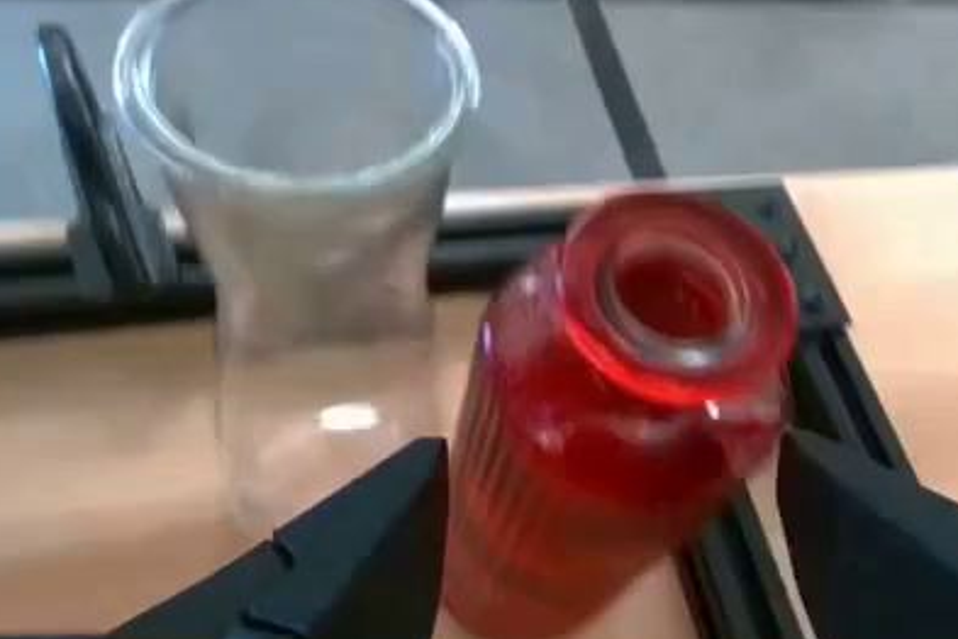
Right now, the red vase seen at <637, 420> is 0.8 cm from the gripper tips.
